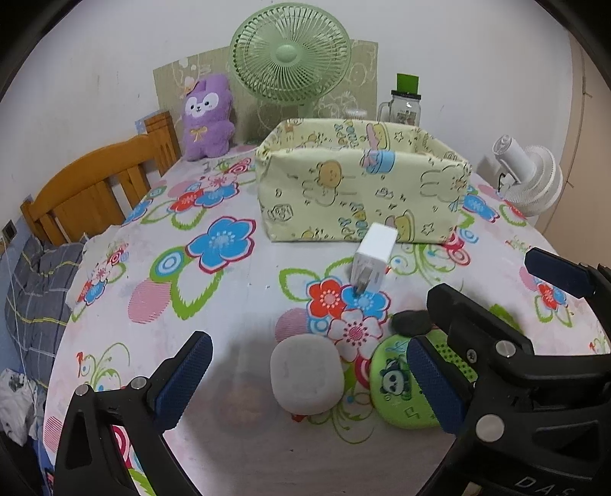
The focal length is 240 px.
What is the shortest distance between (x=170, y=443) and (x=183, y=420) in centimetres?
2.3

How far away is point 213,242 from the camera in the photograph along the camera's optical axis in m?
0.25

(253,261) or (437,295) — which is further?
(253,261)

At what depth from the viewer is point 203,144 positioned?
45.2cm

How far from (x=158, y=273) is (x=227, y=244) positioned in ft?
0.29

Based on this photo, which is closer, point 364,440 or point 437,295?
point 437,295

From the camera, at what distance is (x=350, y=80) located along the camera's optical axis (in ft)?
1.53

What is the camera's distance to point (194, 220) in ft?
0.95

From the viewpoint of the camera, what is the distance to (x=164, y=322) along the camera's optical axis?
18.0 cm

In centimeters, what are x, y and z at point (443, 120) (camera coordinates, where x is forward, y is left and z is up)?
(54.0, -42.3, 45.8)

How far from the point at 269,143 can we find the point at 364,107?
0.49 m

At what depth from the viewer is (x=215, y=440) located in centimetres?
11.5

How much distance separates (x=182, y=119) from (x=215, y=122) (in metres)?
0.10

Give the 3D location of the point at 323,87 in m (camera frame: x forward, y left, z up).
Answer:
(0.335, -0.028, 0.325)

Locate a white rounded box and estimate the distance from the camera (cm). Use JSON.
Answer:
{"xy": [306, 373], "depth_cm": 13.1}

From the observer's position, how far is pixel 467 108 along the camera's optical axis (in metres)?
0.50

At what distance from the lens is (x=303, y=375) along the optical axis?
0.427 feet

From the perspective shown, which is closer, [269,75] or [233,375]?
[233,375]
